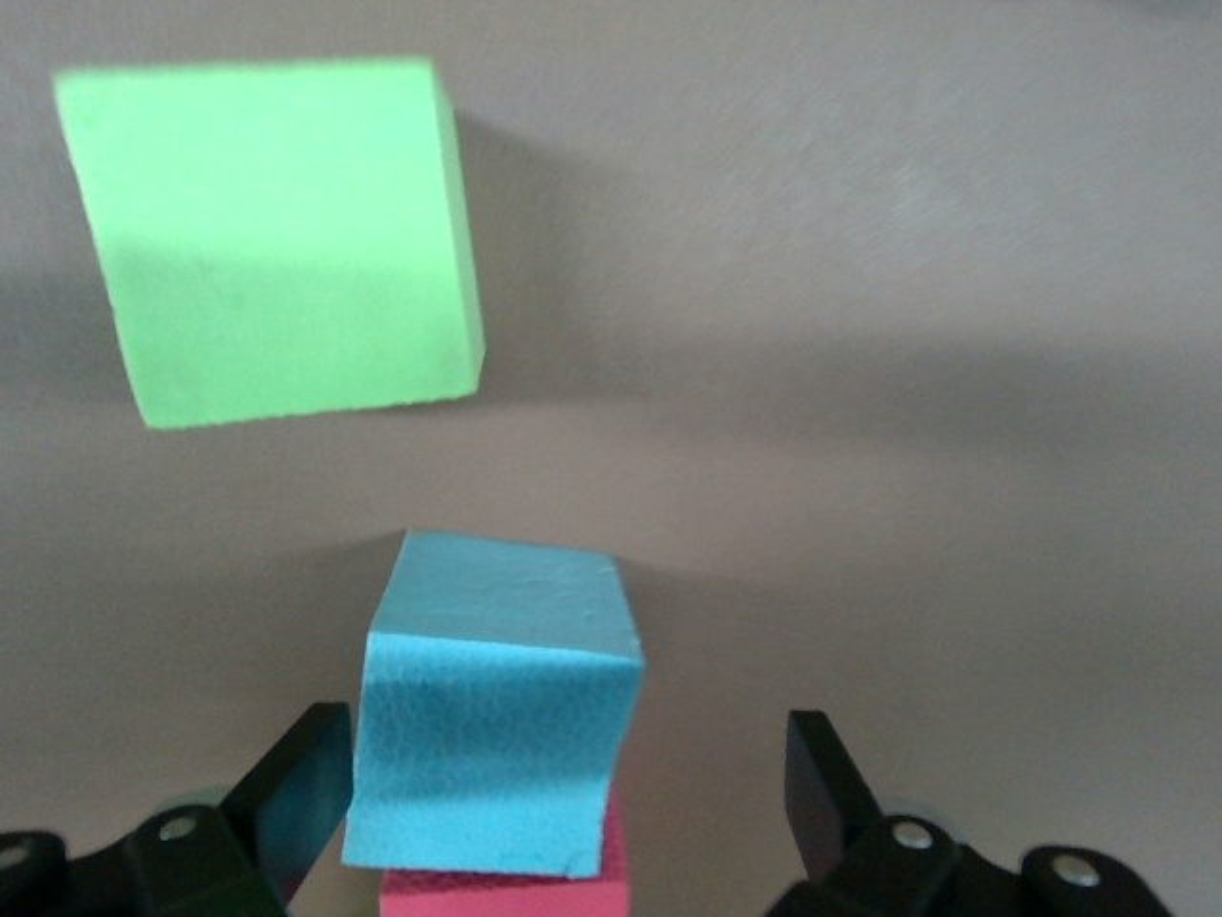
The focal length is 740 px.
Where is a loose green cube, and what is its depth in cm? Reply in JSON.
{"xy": [268, 239], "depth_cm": 12.6}
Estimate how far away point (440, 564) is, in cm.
18.3
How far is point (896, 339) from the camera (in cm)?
20.9
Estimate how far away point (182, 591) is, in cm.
19.9
